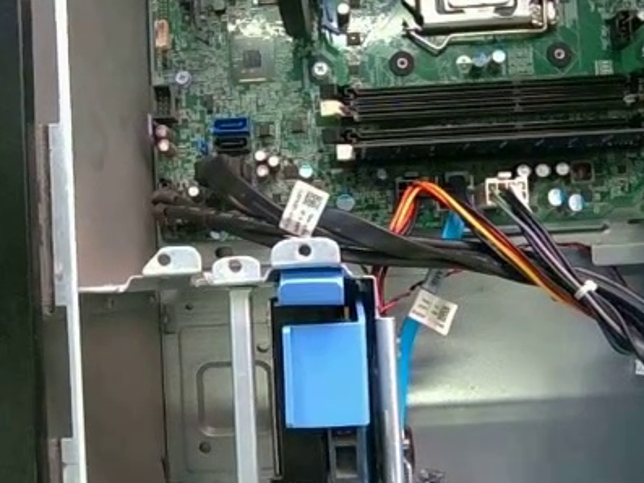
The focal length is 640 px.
**What margin of depth does pixel (583,446) have over the disk at (325,375)? I need it in inches. Number only.**
5.9

**What's the depth to pixel (570,195)? I need it in inches. Number only.**
11.8

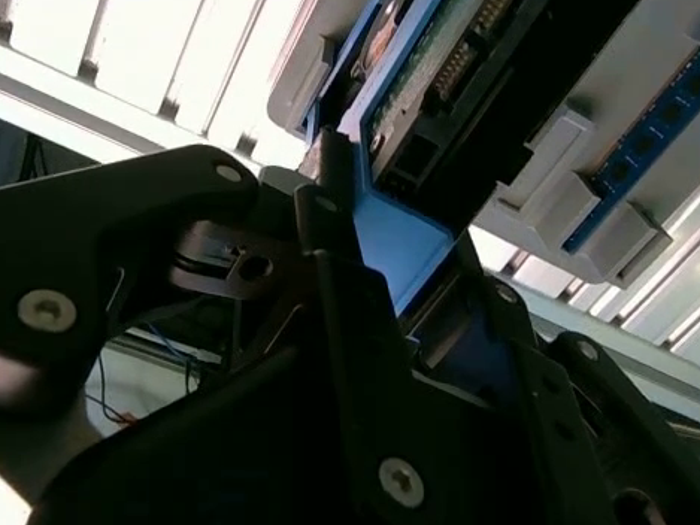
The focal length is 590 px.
**What margin of depth does pixel (615,382) have over pixel (61,264)? I need it in inches. Number only.**
1.6

**What's the depth to pixel (441,251)? I need it in inches. Number only.**
5.2

